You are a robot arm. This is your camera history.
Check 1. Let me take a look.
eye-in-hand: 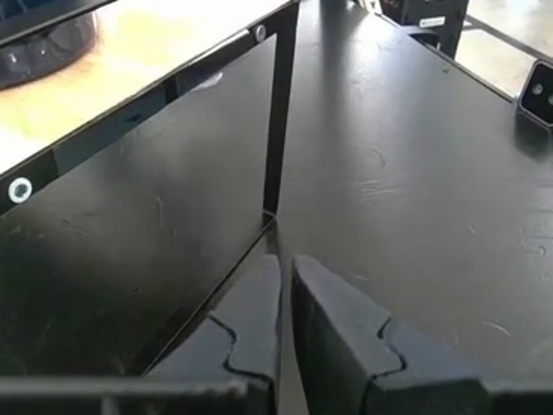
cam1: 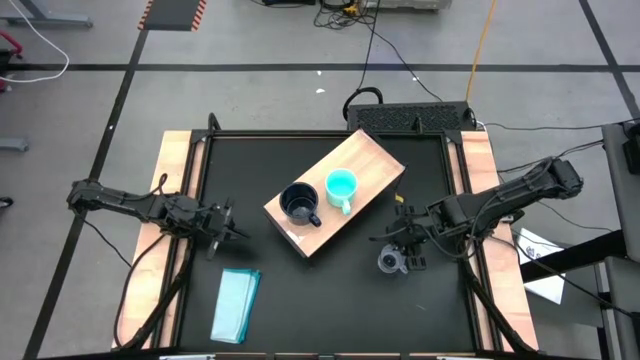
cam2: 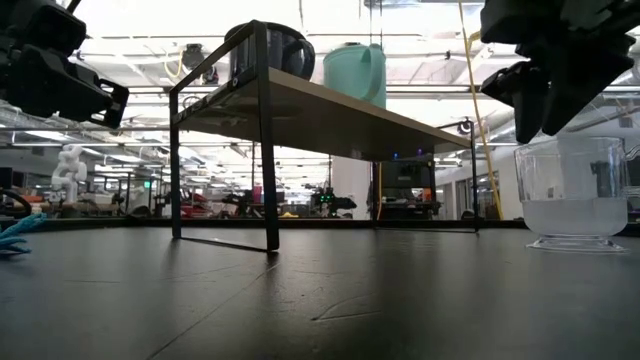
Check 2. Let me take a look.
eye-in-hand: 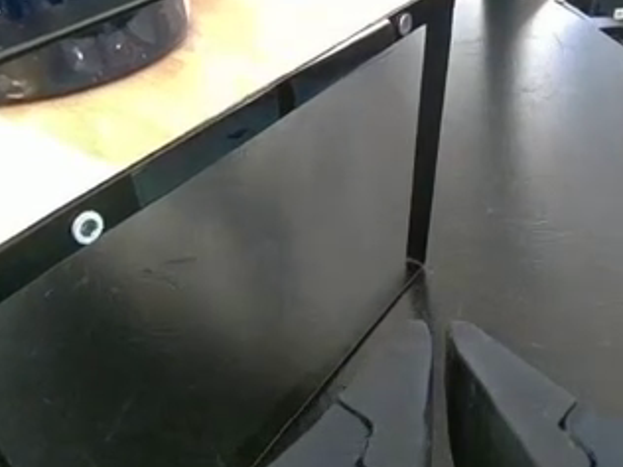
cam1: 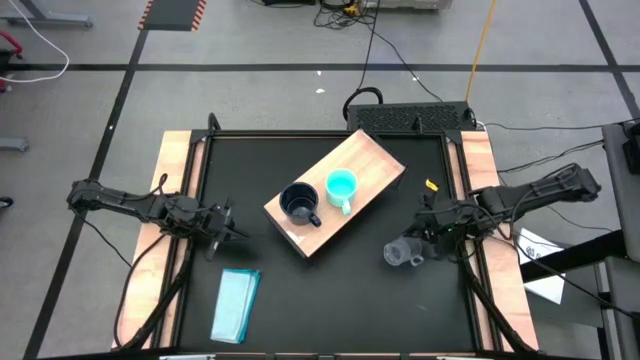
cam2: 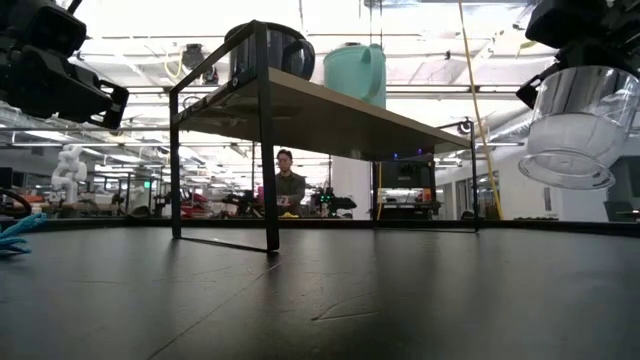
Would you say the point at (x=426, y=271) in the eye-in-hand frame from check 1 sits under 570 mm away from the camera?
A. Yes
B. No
A
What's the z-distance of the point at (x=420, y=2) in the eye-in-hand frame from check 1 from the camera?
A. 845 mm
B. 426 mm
A
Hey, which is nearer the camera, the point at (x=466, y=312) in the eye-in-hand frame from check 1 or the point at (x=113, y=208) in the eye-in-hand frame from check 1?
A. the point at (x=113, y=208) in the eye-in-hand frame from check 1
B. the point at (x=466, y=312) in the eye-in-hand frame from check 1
B
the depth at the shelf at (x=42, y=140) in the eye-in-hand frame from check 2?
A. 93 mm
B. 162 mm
B
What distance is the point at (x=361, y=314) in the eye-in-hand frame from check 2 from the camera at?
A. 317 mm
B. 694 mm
A
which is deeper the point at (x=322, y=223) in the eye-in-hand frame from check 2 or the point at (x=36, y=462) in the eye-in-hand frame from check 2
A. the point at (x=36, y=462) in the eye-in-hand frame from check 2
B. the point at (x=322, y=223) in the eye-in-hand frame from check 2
B
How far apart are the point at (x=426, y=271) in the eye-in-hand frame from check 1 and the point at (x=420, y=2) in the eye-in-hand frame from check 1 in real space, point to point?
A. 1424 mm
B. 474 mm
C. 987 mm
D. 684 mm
D
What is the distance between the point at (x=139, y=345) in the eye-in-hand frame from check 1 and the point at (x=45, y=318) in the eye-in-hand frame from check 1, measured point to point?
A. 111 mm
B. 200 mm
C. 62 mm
C
